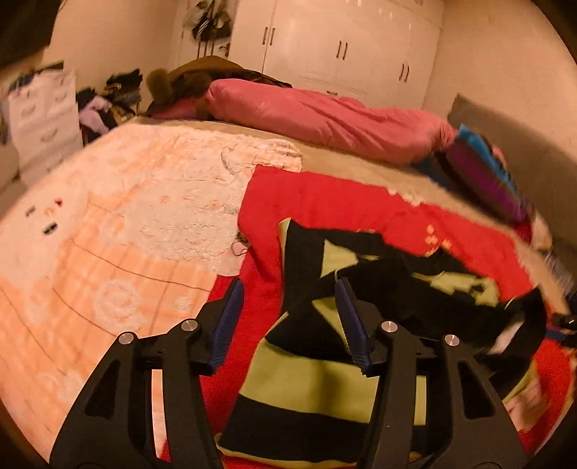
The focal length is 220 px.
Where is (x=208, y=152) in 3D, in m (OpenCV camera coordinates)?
(-0.190, -0.183, 0.482)

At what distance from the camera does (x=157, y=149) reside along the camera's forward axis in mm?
453

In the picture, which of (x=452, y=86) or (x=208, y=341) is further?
(x=452, y=86)

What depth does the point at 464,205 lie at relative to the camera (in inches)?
23.90

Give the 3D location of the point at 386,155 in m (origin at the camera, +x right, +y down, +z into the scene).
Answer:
(0.329, -0.250, 0.671)

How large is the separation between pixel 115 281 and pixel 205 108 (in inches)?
29.56

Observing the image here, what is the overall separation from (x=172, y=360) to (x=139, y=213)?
0.984 ft

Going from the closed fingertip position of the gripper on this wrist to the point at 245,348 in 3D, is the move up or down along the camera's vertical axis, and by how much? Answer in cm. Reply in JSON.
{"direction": "down", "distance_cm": 6.5}

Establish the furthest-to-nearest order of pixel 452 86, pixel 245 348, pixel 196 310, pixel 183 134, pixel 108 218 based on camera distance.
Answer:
1. pixel 452 86
2. pixel 183 134
3. pixel 108 218
4. pixel 196 310
5. pixel 245 348

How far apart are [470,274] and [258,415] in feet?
1.298

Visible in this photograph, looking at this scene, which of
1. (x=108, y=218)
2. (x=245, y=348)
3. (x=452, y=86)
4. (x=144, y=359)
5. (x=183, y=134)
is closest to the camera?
(x=144, y=359)

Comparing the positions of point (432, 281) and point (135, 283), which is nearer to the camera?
point (135, 283)

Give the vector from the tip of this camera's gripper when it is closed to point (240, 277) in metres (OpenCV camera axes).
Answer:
(-0.049, 0.014, 0.091)

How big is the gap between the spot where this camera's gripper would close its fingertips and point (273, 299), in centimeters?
8.9

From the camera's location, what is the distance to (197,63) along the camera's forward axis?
0.627m

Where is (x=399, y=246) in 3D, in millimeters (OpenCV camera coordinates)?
(175, 27, 320)

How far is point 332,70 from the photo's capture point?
75.74 inches

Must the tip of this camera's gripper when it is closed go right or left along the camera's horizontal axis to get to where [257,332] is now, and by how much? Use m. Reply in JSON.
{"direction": "left", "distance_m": 0.028}

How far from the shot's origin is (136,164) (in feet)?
1.260

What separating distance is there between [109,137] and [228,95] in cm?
44.9

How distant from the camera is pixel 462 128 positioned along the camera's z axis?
509 millimetres

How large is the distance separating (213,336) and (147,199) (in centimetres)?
32.1

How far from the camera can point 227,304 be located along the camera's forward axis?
0.092m

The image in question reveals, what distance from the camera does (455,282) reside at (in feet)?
0.901

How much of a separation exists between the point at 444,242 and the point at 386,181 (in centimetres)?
26.3

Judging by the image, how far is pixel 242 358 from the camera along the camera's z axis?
0.159 metres

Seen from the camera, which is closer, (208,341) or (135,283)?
(208,341)
